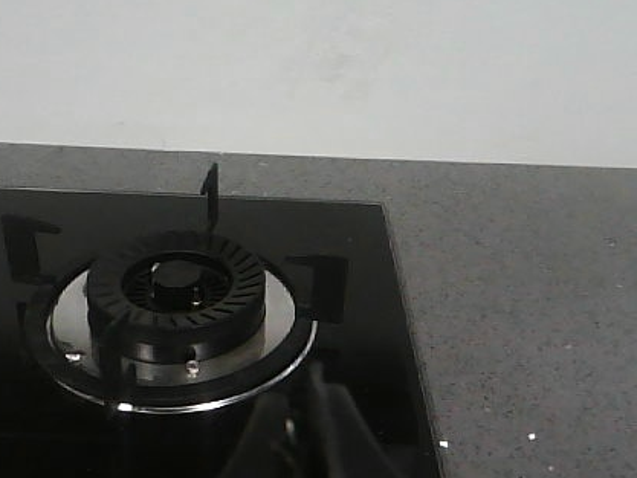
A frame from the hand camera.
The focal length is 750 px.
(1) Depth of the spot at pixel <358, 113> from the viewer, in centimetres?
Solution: 70.6cm.
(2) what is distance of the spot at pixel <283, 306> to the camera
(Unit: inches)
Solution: 18.9in.
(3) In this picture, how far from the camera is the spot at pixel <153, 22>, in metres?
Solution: 0.650m.
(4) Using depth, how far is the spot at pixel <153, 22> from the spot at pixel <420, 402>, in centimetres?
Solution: 41.0cm.
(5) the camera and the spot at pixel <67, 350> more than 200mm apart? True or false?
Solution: True.
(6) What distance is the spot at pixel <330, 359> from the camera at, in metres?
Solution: 0.454m.
